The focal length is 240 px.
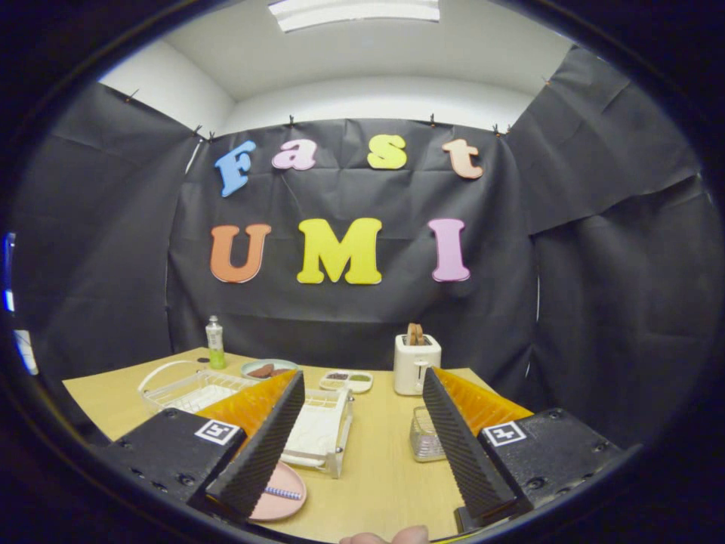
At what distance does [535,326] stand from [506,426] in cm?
108.5

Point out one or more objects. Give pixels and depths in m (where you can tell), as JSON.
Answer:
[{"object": "pale dish", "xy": [269, 367], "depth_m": 0.728}, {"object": "small divided tray", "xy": [348, 379], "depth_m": 0.690}, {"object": "wooden table", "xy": [384, 468]}, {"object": "white toaster", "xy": [415, 362], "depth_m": 0.587}]

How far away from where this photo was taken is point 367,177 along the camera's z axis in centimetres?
104.0

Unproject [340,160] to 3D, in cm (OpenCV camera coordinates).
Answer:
(-10.9, -61.2, 104.9)

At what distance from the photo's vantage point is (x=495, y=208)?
39.02 inches

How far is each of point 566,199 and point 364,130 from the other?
1.04 m

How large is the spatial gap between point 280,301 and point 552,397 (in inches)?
48.02

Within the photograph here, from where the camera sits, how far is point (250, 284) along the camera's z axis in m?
0.97

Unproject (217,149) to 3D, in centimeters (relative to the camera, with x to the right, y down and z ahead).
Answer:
(-87.1, -84.0, 107.2)

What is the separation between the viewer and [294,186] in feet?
3.38

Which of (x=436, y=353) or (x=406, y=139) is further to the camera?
(x=406, y=139)

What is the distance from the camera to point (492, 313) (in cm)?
92.8

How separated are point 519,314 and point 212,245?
1455 mm

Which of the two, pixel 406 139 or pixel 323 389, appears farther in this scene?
pixel 406 139

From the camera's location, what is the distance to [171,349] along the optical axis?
0.85 metres

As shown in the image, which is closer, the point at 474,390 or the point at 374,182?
the point at 474,390

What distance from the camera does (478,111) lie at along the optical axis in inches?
43.08

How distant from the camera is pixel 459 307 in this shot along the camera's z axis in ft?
3.13
